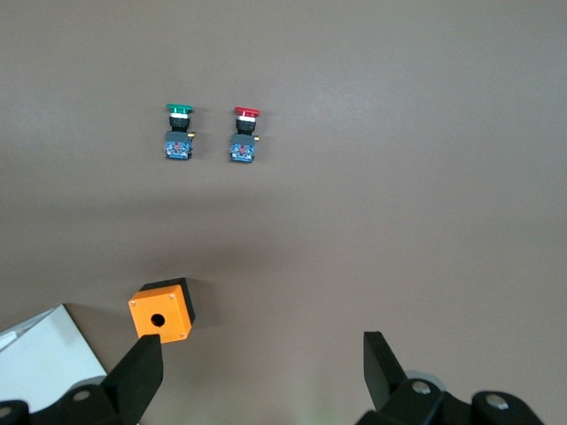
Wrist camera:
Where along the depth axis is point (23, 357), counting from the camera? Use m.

Point (23, 357) is at a depth of 0.458 meters.

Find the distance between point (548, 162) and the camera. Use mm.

The z-distance from the camera to point (548, 162) is 552 millimeters.

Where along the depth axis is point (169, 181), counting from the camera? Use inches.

Point (169, 181) sits 21.2 inches from the camera.

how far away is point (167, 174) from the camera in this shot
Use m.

Measured from the camera, point (167, 174) is 0.537 meters away.

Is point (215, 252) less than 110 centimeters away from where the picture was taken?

Yep

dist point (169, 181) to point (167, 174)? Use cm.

The distance of point (169, 181) from point (167, 174) is about 1.0 centimeters.

